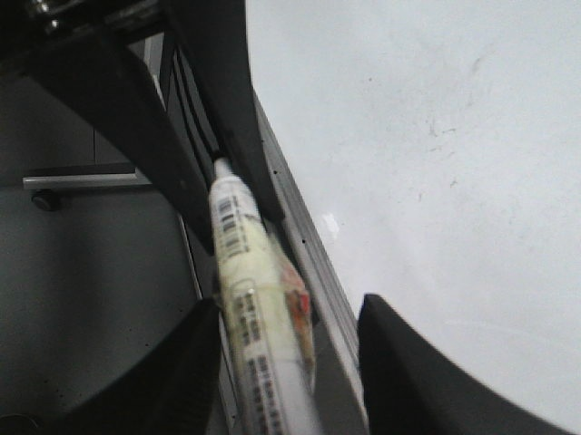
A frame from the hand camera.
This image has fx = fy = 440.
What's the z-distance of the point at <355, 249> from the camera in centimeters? 27.8 cm, roughly.
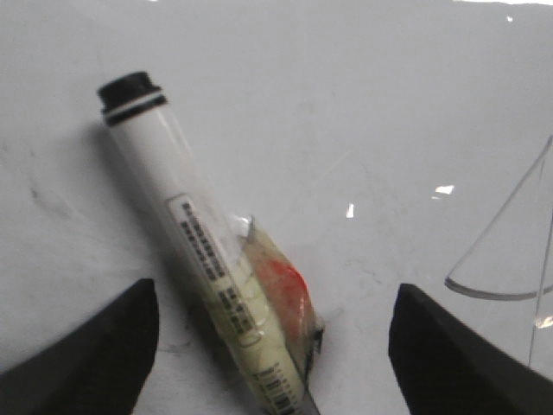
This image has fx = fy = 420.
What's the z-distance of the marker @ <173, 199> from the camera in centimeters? 10.5 cm, roughly.
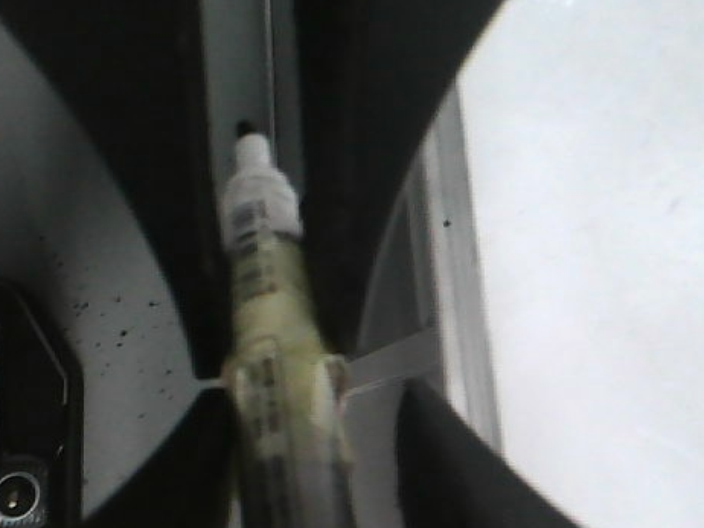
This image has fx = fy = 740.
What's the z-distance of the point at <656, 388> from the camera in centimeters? 25.3 cm, roughly.
